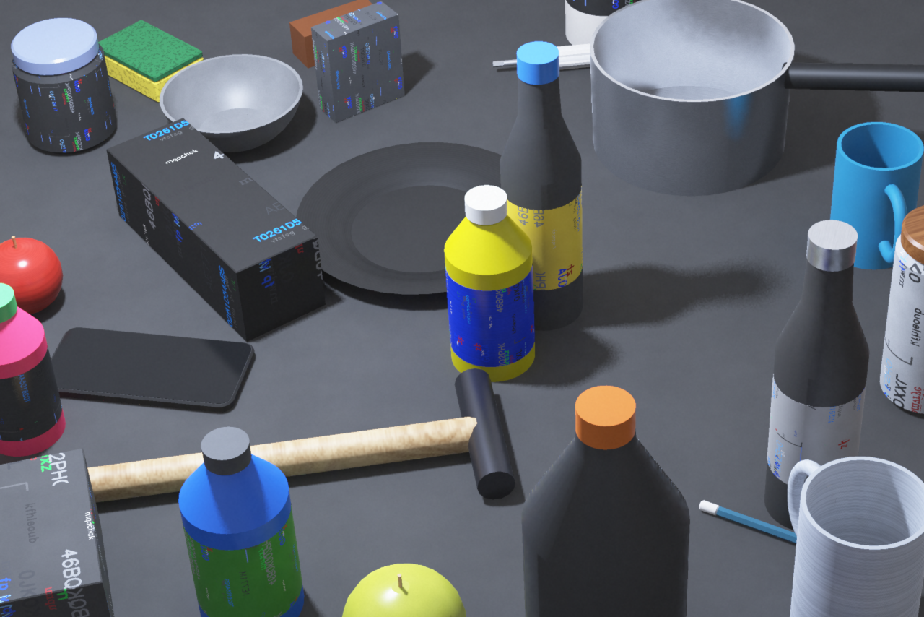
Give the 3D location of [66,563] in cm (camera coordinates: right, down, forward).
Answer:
(-25.0, 16.1, 123.4)

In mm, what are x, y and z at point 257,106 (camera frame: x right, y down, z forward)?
(-184, -181, 1753)

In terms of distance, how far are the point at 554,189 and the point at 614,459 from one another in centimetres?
47.4

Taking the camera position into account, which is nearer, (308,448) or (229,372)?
(308,448)

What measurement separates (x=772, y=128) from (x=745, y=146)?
31 mm

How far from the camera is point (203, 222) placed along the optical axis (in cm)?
151.7

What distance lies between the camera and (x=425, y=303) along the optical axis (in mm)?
1537

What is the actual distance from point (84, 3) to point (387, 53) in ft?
1.207

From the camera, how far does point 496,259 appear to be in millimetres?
1395

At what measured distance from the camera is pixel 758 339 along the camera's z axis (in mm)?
1484

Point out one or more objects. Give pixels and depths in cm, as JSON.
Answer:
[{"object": "phone", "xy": [151, 369], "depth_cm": 147.7}, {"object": "box", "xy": [217, 228], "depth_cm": 150.9}]

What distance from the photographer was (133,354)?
1.492m

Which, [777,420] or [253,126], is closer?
[777,420]

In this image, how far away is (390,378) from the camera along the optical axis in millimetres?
1469

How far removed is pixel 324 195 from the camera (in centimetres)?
163.0

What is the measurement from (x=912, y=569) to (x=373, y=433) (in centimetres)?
39.6

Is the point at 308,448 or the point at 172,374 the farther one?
the point at 172,374

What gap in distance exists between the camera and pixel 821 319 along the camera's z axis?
122.6 cm
